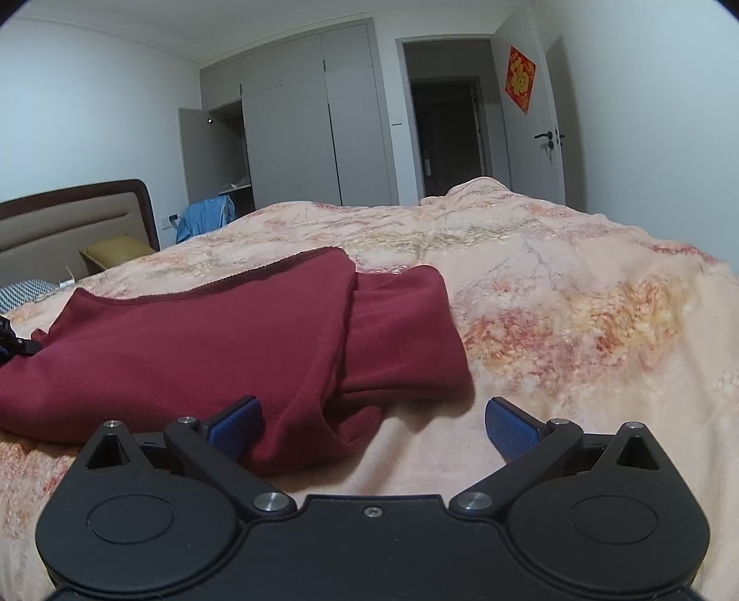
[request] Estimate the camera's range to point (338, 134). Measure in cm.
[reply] About 264.4 cm
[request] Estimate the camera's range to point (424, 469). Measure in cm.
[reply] About 12.6 cm
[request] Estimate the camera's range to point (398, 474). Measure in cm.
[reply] About 12.5 cm
